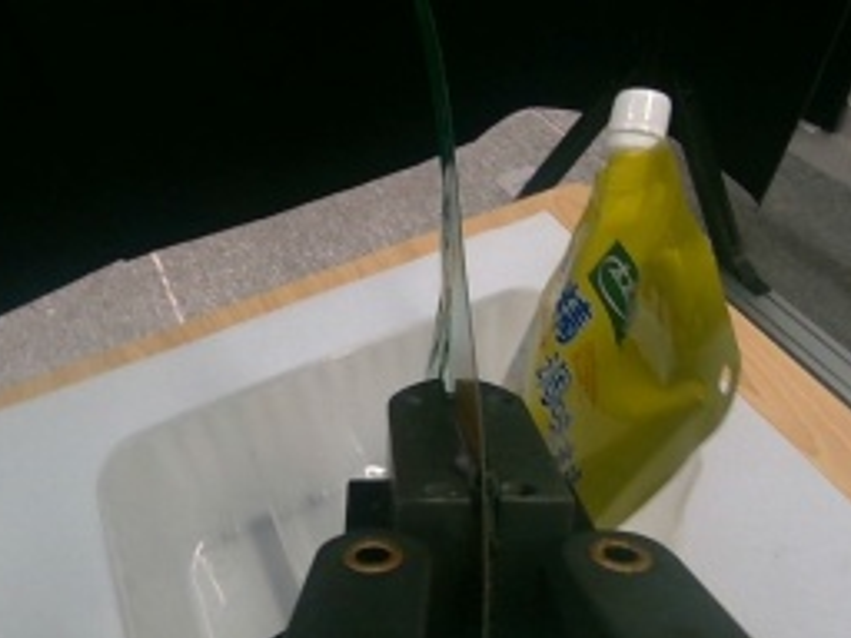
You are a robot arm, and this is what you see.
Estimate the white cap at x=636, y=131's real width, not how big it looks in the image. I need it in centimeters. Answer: 1.9
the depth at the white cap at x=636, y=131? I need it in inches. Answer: 9.8
